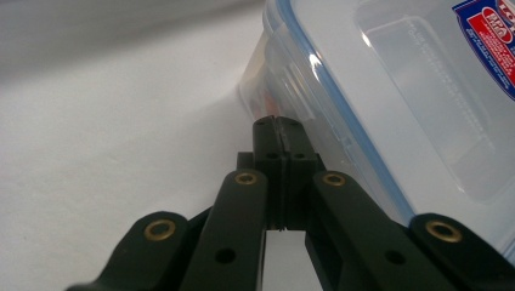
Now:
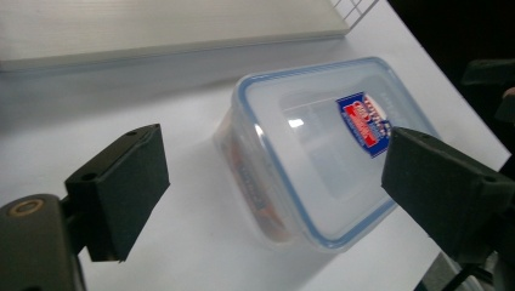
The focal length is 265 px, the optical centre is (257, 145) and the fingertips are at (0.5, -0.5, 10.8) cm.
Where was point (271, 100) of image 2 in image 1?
[339, 12]
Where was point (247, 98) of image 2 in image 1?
[295, 12]
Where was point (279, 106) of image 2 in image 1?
[355, 22]
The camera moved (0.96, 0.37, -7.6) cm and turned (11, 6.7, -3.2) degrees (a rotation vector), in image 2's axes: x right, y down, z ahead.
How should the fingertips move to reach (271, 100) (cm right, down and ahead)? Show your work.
In image 1: (339, 12)
Lens distortion: small
Corrected for the turn = (339, 12) rotated by (-11, -6.7, 3.2) degrees = (307, 77)
Disparity in x = 307 − 271 = 36 px
Pixels from centre = 307 − 257 = 50 px
Depth = (focal length × move right − pixels from centre × move ahead) ÷ disparity = (265 × 0.96 − 50 × (-7.6)) ÷ 36 = (254.4 − (-380)) ÷ 36 = 634.4 ÷ 36 = 17.6 cm
Right of the camera = (x − centre x) × depth ÷ focal length = (271 − 257) × 17.6 ÷ 265 = 0.9 cm
Down from the camera = (y − centre y) × depth ÷ focal length = (100 − 145) × 17.6 ÷ 265 = -3.0 cm
Offset = (right, down, depth) − fingertips = (0.9, -3.0, 17.6) − (0.5, -0.5, 10.8) = (0.4, -2.5, 6.8) cm
Would closing now pinch that exact spot? no
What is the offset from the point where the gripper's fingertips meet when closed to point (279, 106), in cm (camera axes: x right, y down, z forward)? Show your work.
In image 1: (355, 22)
Lens distortion: small
Corrected for the turn = (355, 22) rotated by (-11, -6.7, 3.2) degrees = (321, 87)
Disparity in x = 321 − 279 = 42 px
Pixels from centre = 321 − 257 = 64 px
Depth = (focal length × move right − pixels from centre × move ahead) ÷ disparity = (265 × 0.96 − 64 × (-7.6)) ÷ 42 = (254.4 − (-486.4)) ÷ 42 = 740.8 ÷ 42 = 17.6 cm
Right of the camera = (x − centre x) × depth ÷ focal length = (279 − 257) × 17.6 ÷ 265 = 1.5 cm
Down from the camera = (y − centre y) × depth ÷ focal length = (106 − 145) × 17.6 ÷ 265 = -2.6 cm
Offset = (right, down, depth) − fingertips = (1.5, -2.6, 17.6) − (0.5, -0.5, 10.8) = (1.0, -2.1, 6.8) cm
Would closing now pinch that exact spot? no
